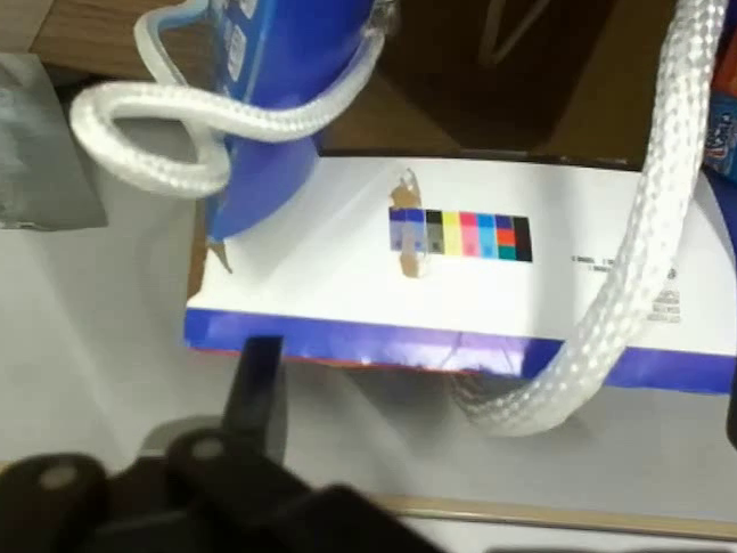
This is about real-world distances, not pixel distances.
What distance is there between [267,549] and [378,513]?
13 millimetres

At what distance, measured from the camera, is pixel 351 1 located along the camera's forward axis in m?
0.194

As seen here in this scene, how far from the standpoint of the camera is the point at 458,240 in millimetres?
233

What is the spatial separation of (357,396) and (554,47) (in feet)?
0.695

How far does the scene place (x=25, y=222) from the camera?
0.320m

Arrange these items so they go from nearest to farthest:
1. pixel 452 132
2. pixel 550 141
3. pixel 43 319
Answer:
pixel 43 319 < pixel 550 141 < pixel 452 132

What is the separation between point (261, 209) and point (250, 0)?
0.172 ft

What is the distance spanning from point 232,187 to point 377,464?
0.116 metres

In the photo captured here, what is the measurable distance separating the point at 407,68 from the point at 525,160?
0.173 metres

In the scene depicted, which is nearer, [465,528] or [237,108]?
[237,108]

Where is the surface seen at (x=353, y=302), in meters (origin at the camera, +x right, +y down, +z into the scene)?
(-0.004, 0.007, 0.218)

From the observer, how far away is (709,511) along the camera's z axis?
0.283m

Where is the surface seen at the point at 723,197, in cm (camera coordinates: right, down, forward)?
(10.8, -2.4, 25.7)

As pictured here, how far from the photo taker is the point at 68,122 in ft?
1.261

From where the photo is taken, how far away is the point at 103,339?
0.278m

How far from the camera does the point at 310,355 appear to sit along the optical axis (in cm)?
20.9

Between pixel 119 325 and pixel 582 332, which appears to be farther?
pixel 119 325

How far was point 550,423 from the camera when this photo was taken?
0.222m

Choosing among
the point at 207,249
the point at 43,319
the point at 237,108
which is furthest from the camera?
the point at 43,319

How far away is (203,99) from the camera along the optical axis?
0.167m

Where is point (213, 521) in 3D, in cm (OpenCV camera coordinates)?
(-1.9, 3.1, 10.5)

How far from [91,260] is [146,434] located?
0.093 m

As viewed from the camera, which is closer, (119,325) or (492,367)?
(492,367)
